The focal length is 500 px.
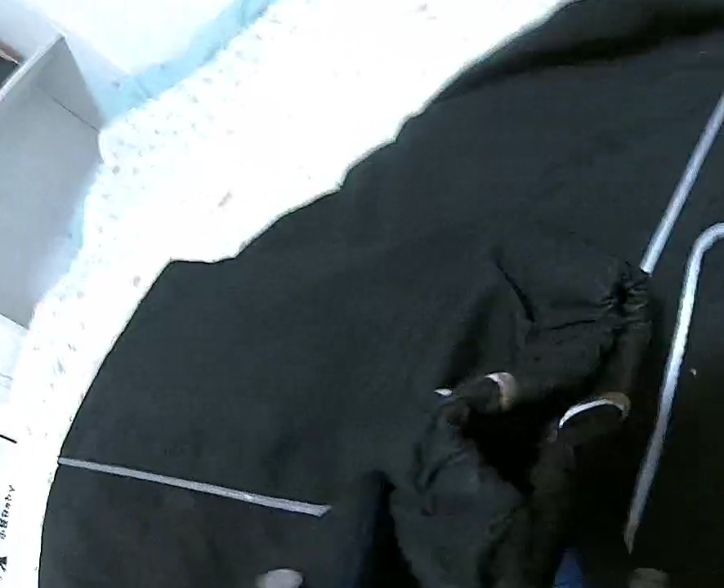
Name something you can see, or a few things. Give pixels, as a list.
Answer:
- grey piping [679, 338]
- bunched sleeve cuff [481, 535]

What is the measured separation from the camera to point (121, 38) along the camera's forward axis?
0.67 metres

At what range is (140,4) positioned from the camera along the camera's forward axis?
61.1 cm

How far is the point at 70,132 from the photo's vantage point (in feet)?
2.69

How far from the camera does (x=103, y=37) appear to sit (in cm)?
66.3
